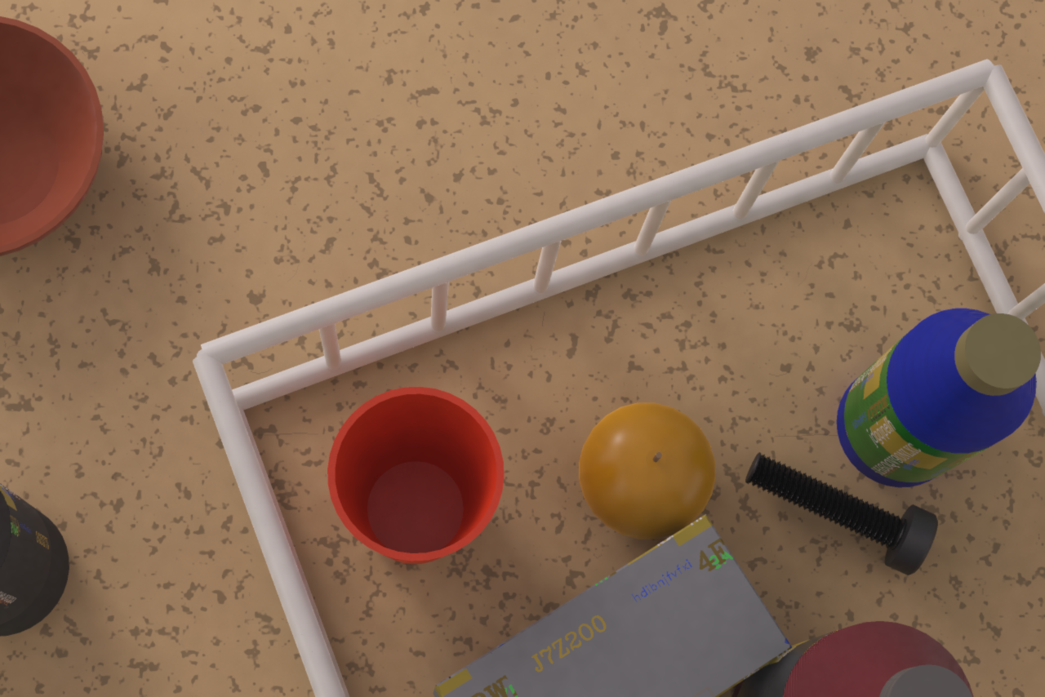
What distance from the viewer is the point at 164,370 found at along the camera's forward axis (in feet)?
2.586

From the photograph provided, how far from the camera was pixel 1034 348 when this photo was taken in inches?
26.09

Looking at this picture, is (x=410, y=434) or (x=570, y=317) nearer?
(x=410, y=434)

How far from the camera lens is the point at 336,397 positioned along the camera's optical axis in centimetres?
79.0

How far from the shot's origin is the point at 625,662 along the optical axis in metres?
0.696

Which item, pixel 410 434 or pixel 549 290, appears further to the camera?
pixel 549 290

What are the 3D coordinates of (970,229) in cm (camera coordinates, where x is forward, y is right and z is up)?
(81.4, 21.3, 5.7)

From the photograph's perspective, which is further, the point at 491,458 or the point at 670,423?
the point at 670,423

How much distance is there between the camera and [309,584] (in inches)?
30.26

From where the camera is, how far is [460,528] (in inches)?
30.07

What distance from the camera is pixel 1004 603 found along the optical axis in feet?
2.581

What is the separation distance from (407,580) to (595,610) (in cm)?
10.8

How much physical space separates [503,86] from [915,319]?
22.8 centimetres

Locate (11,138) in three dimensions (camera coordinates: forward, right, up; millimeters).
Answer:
(806, -241, 99)

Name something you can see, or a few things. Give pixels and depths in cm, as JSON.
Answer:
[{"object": "bottle", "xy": [940, 396], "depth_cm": 68.6}, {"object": "box", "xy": [639, 632], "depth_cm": 70.0}]

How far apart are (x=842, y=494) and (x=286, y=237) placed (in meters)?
0.284

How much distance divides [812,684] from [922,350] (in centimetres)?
14.9

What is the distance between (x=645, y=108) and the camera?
834 mm
